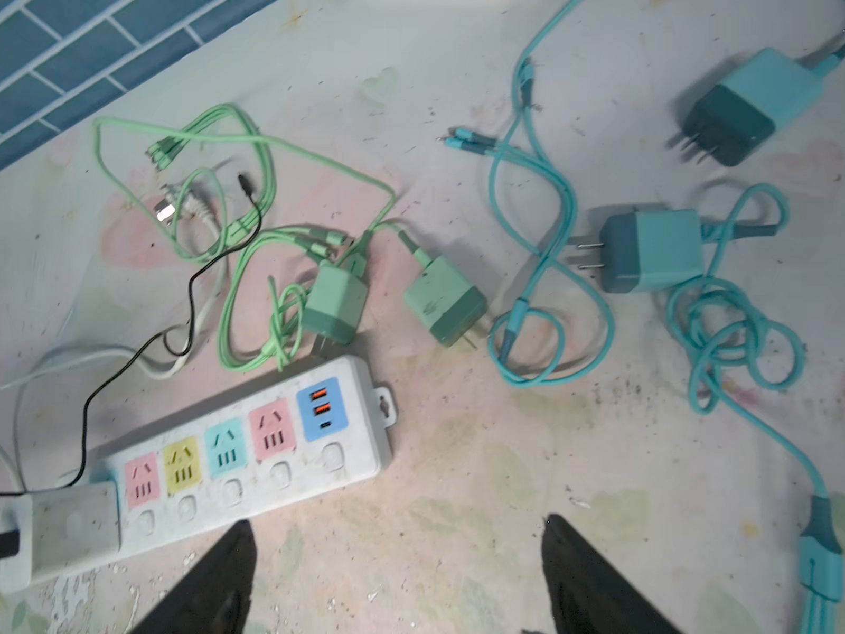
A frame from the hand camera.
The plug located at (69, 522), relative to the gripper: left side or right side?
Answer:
left
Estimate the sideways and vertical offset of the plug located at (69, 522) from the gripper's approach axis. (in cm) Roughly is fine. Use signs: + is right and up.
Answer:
(-23, -14)
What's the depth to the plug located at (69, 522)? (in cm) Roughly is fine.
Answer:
25
